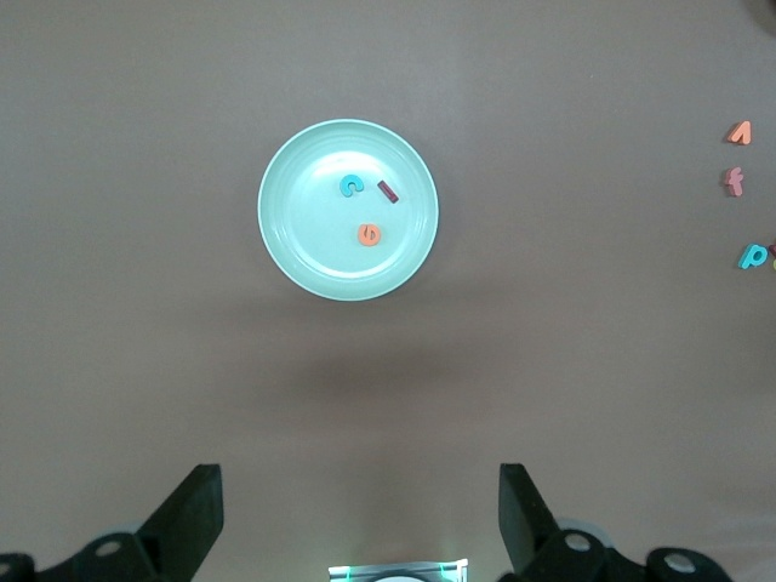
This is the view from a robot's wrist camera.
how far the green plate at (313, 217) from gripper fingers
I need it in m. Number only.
0.404

